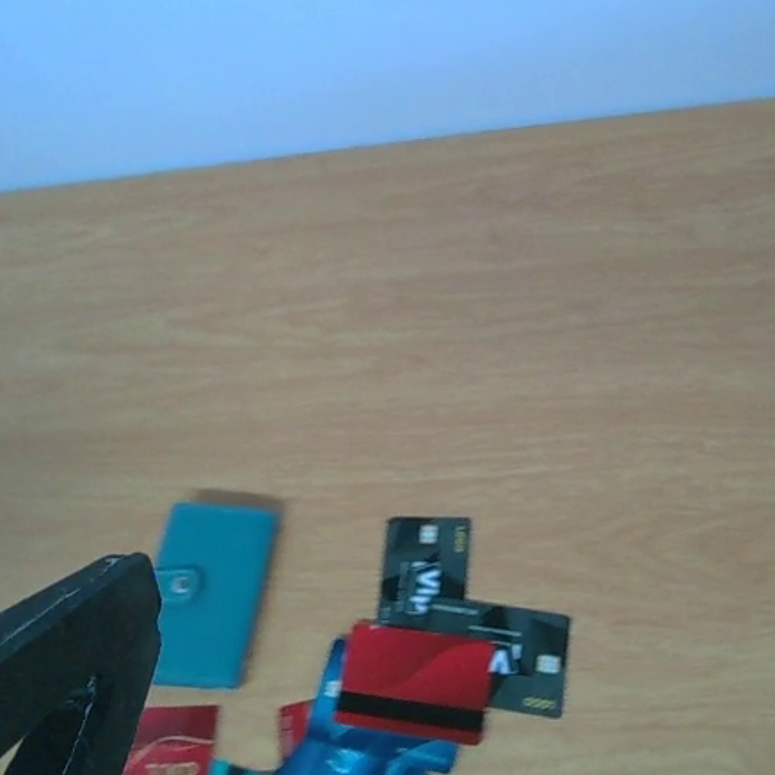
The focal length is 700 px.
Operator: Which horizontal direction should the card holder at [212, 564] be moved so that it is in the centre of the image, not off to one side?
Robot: right
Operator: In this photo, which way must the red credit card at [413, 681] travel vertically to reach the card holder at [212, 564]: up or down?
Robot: up
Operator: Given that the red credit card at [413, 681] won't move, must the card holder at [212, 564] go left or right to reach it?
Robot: right
